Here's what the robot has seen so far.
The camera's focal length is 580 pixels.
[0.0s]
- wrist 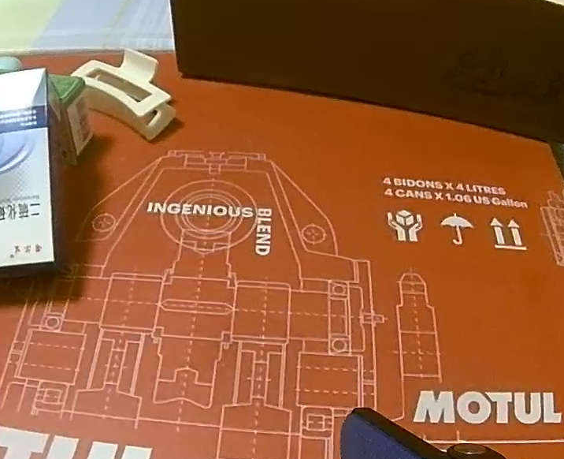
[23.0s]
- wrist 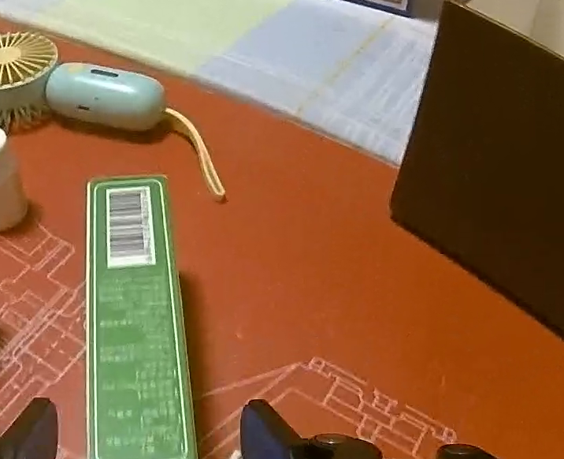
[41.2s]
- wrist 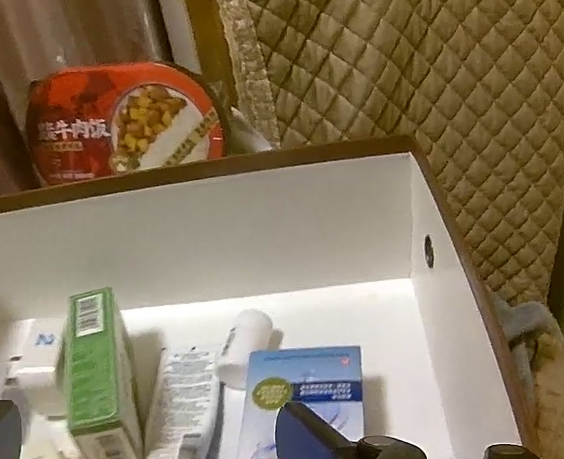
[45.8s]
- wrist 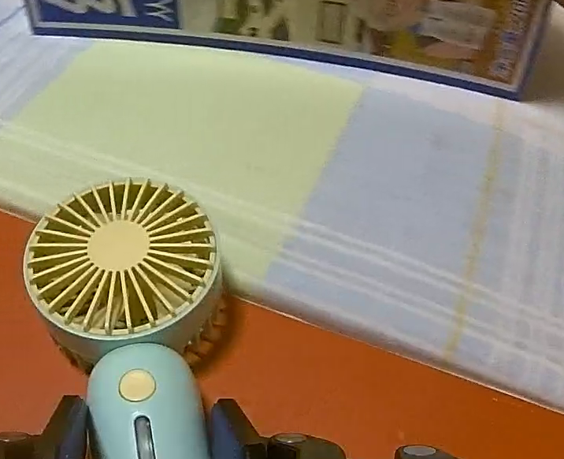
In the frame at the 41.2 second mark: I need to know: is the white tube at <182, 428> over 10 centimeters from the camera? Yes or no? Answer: yes
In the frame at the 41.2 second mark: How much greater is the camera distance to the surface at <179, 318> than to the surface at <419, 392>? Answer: Close to 6.8 centimeters.
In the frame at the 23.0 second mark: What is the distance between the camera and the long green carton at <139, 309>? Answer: I'd estimate 17.3 centimeters.
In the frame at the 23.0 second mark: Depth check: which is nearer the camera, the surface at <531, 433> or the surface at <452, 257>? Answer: That's the surface at <531, 433>.
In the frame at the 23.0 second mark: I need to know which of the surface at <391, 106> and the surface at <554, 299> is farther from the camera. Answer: The surface at <391, 106>, I'd say.
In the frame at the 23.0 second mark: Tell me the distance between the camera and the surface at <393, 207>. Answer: Roughly 29.0 centimeters.
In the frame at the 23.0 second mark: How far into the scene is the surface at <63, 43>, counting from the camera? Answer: Somewhere near 37.6 centimeters.
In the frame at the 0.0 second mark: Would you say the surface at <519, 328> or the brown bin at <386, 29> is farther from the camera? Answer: The brown bin at <386, 29> is the farther one.
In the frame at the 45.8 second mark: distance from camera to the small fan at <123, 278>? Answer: Roughly 14.3 centimeters from the viewpoint.
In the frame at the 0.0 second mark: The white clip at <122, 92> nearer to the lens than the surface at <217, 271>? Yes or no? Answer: no
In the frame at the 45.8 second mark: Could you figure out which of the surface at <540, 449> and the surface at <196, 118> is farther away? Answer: The farther one is the surface at <196, 118>.
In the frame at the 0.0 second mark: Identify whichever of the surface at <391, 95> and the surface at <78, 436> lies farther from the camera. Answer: The surface at <391, 95>.
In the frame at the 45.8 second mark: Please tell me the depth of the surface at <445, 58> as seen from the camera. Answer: Looks like 28.7 centimeters.
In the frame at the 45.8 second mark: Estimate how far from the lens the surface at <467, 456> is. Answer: I'd estimate 17.6 centimeters.
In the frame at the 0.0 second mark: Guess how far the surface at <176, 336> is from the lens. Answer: About 31.3 centimeters.
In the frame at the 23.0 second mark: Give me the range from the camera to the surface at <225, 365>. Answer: The depth is 23.1 centimeters.
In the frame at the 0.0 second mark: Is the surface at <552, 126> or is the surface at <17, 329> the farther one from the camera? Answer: That would be the surface at <552, 126>.
